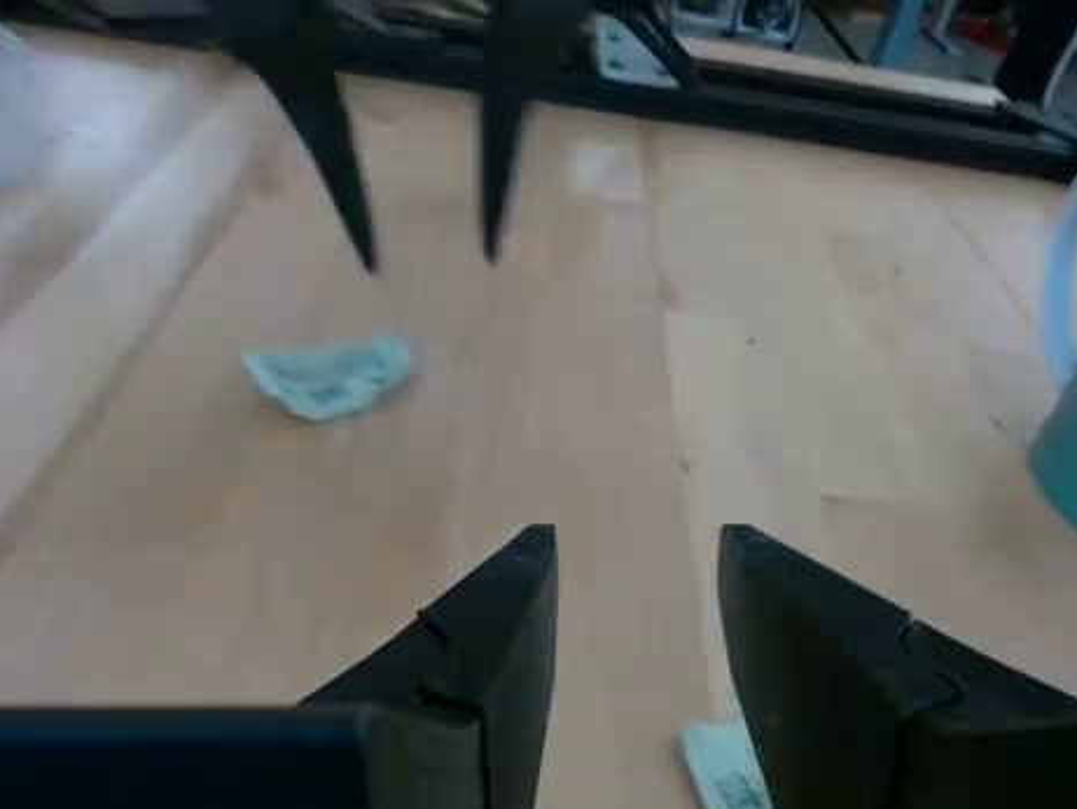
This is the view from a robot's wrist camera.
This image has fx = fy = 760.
the pale green packet at (328, 382) maximum length: 0.050 m
range to the pale green packet at (328, 382): 0.259 m
